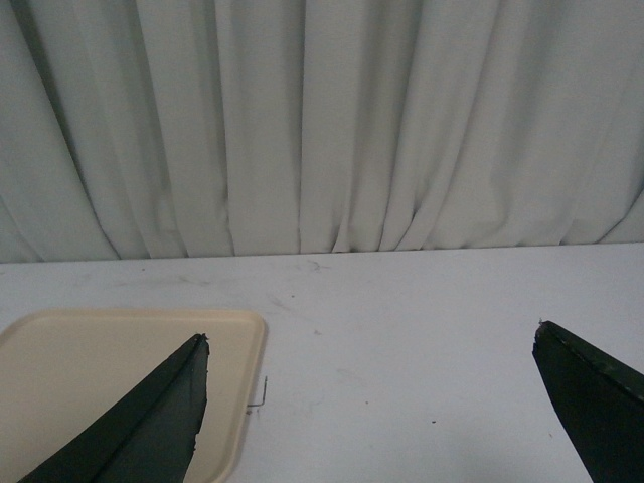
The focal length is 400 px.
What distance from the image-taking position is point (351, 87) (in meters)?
0.442

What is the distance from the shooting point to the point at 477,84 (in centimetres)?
45.6

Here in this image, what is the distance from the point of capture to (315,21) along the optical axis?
40.4 centimetres

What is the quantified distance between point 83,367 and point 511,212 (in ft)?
1.909

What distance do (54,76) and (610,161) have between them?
697 millimetres

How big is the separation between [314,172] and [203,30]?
19.6 cm

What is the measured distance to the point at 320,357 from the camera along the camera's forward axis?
441 millimetres

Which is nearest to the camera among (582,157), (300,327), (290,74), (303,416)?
(303,416)

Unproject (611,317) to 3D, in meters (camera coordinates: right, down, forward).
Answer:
(0.362, 0.089, 0.498)

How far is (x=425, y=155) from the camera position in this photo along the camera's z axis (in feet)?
1.656

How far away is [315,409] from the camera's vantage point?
0.385 metres

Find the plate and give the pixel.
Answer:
(122, 382)

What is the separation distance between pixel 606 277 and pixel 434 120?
349 millimetres

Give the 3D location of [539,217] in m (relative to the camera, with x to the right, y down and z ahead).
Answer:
(0.321, -0.042, 0.589)

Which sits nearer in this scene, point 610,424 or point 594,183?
point 610,424

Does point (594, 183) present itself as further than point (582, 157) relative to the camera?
Yes

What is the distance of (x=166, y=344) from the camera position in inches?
17.96

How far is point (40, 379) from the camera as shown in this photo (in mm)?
413
